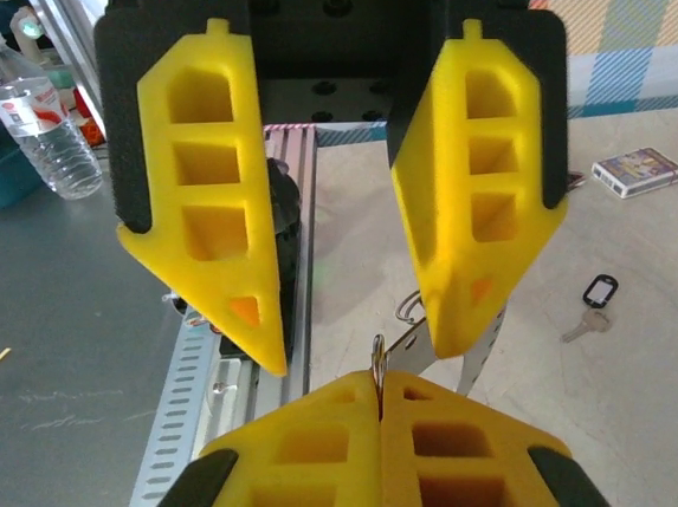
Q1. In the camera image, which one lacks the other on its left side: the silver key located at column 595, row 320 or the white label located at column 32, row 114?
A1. the white label

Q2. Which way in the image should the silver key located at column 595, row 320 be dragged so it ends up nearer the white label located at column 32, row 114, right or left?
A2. left

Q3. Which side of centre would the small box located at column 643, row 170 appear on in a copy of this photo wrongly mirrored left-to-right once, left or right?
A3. left

